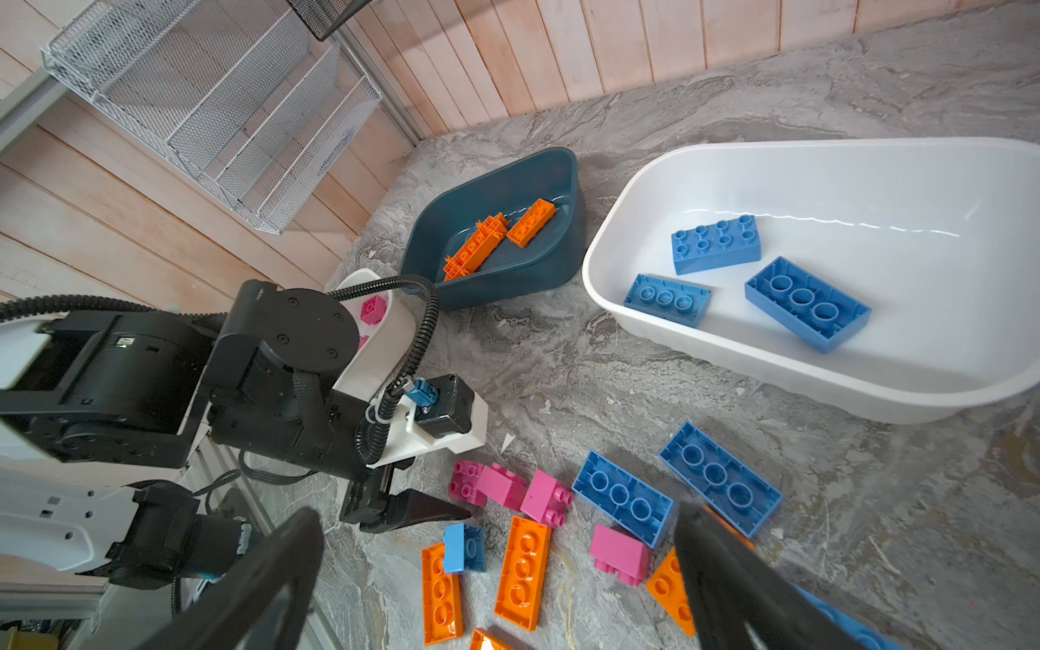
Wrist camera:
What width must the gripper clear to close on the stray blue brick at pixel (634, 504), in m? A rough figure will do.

Approximately 0.03 metres.

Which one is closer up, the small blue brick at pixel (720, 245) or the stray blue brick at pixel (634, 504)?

The stray blue brick.

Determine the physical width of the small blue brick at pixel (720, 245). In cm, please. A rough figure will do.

Approximately 4 centimetres.

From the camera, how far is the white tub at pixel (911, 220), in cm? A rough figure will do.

Approximately 25 centimetres.

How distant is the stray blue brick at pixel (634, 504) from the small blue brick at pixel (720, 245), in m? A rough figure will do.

Approximately 0.21 metres.

